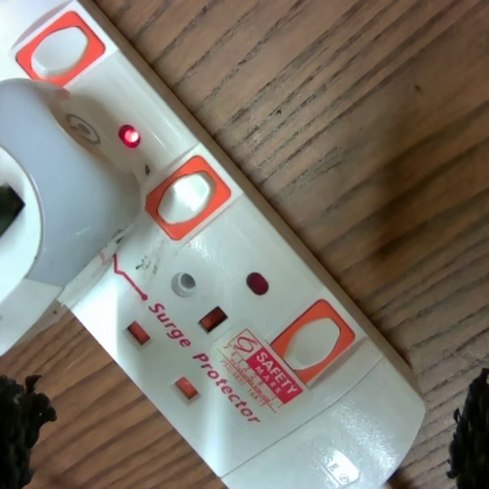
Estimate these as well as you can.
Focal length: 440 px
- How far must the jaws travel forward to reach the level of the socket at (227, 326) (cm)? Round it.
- About 3 cm along the axis.
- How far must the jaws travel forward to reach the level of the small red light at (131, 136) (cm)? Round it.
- About 5 cm along the axis.
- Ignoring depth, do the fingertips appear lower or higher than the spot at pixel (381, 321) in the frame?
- In the frame, the fingertips appear lower than the spot at pixel (381, 321).
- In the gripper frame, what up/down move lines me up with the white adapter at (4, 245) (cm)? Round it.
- The TCP, moving up or down in the gripper's frame to center on the white adapter at (4, 245), needs to go 3 cm up.
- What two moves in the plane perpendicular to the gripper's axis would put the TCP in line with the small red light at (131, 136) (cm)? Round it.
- The gripper should go 3 cm left and 5 cm up.
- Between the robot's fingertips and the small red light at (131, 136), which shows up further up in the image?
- In the image, the small red light at (131, 136) appears further up.
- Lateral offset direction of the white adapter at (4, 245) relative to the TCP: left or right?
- Left, no doubt.
